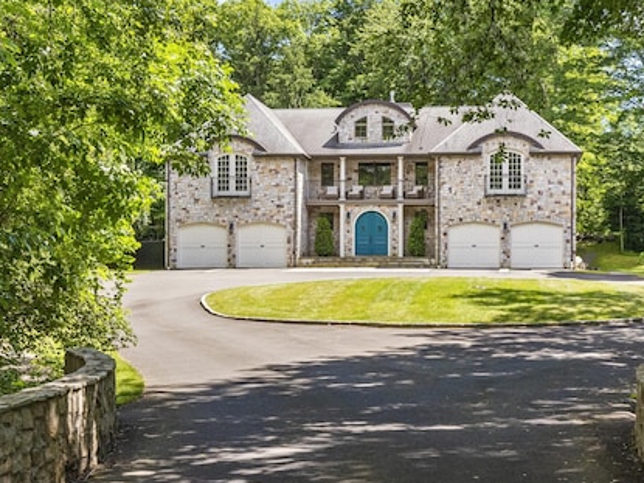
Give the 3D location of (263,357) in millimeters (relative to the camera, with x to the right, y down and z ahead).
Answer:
(-1217, 2419, 15279)

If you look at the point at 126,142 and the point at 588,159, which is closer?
the point at 126,142

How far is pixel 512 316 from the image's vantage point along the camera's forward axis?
20759mm

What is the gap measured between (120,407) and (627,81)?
1585 inches

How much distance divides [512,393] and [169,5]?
7977 millimetres

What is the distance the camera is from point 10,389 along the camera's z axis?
9192 mm

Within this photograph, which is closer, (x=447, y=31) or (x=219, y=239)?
(x=447, y=31)

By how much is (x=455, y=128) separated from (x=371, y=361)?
26420 mm

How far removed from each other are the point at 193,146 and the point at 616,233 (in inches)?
1575

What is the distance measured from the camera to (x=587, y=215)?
4570 cm

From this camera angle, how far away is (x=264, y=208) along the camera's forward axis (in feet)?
128

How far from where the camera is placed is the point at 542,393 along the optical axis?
11390mm

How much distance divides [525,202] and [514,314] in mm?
16899

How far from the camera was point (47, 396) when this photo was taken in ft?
22.8

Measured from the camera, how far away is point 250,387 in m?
12.3

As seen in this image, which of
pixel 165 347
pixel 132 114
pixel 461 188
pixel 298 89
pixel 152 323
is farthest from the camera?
pixel 298 89

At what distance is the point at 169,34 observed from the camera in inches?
437

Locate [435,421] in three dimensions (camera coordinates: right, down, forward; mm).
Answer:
(1527, 2419, 9753)

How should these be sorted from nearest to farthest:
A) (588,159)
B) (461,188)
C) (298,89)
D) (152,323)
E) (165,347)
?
1. (165,347)
2. (152,323)
3. (461,188)
4. (588,159)
5. (298,89)

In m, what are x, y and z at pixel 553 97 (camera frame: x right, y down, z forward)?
(14.54, -9.08, 44.65)

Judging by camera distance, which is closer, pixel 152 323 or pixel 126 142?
pixel 126 142

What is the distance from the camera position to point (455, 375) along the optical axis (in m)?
13.2

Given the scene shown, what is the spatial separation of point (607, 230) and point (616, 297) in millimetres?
24647
